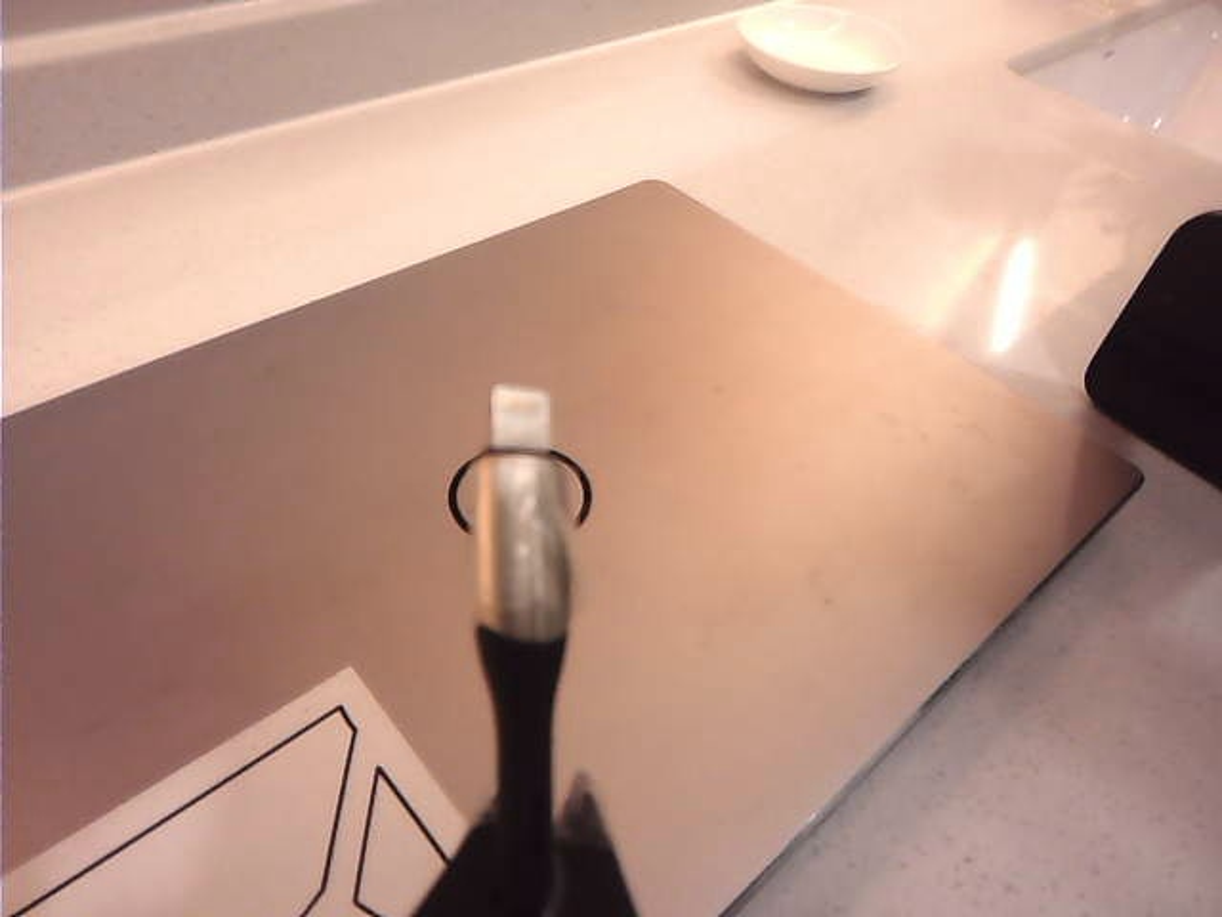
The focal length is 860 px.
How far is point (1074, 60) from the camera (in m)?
0.617
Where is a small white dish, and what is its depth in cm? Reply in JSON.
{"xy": [825, 48], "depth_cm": 54.2}
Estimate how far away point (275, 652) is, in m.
0.205
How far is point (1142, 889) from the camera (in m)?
0.205
